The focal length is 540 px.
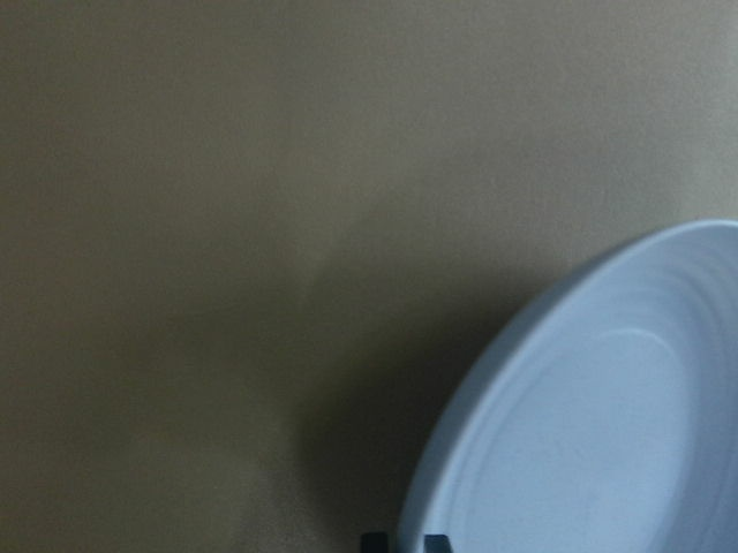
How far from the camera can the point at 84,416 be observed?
160 mm

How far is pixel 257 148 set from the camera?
0.562 feet

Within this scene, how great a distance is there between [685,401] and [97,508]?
0.233 metres

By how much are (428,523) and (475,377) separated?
5.0 centimetres

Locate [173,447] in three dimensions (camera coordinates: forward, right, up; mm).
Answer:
(170, -62, -53)

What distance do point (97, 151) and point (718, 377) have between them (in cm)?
25.8

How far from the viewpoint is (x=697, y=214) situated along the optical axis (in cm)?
24.7

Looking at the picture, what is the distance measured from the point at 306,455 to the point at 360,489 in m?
0.026

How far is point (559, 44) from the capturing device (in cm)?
21.1

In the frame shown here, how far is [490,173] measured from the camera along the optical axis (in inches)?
8.03

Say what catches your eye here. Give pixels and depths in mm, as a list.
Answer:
- plate [600, 427]: 221 mm

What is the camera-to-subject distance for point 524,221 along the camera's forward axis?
21.2cm

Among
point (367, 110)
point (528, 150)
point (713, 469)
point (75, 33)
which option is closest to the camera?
point (75, 33)

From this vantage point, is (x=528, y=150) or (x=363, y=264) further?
(x=528, y=150)

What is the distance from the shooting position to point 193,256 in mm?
167

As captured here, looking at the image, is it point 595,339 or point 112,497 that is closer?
point 112,497

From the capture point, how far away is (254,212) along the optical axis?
173 millimetres

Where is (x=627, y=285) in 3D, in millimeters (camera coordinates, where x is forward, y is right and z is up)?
(205, 99, -2)
